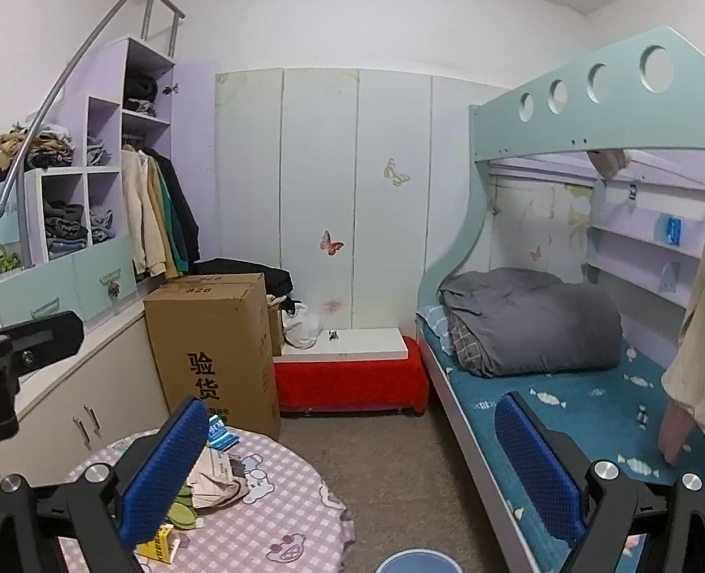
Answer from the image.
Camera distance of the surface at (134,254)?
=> Estimated at 50.9in.
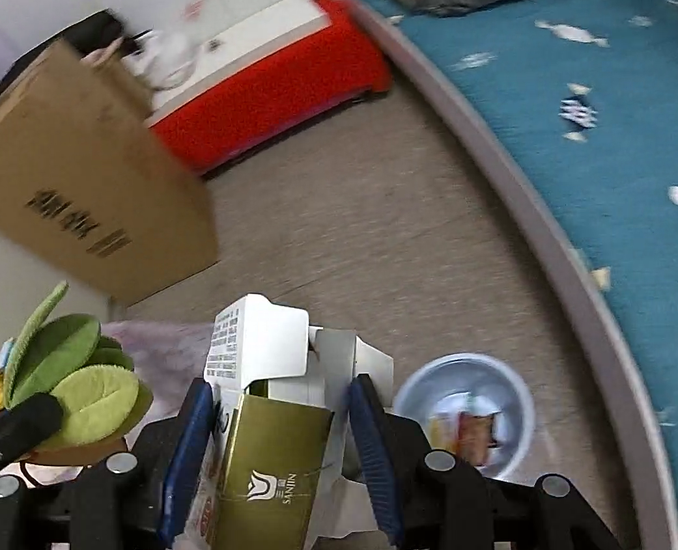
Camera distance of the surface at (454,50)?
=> Estimated at 30.5in.
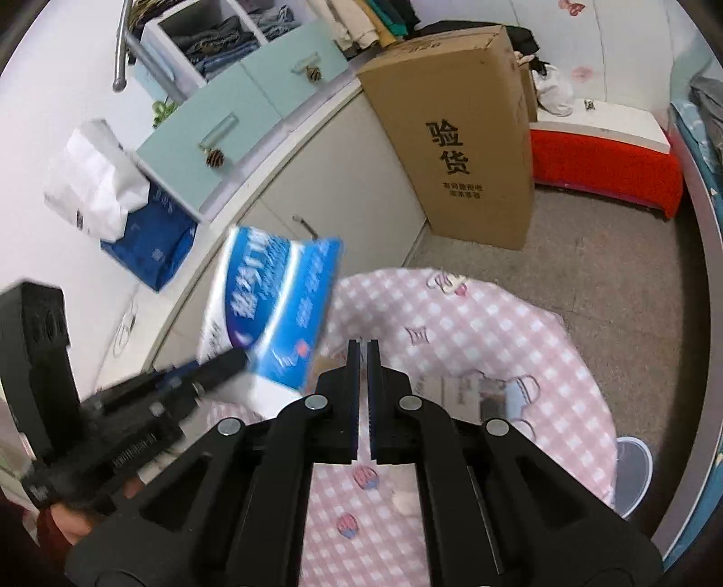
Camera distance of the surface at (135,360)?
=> Estimated at 19.9in.
